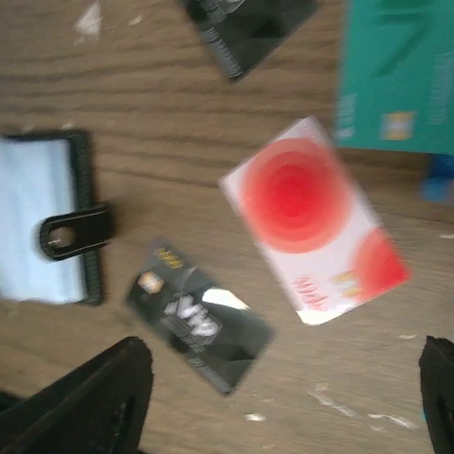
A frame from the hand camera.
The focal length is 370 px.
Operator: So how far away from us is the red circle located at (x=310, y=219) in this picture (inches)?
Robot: 6.8 inches
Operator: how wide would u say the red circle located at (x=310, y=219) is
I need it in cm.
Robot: 5.2 centimetres
